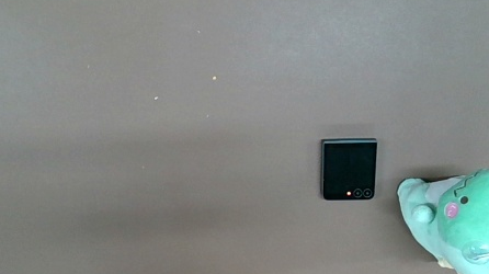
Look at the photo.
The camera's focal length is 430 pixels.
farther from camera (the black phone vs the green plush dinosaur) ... the black phone
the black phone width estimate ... 0.072 metres
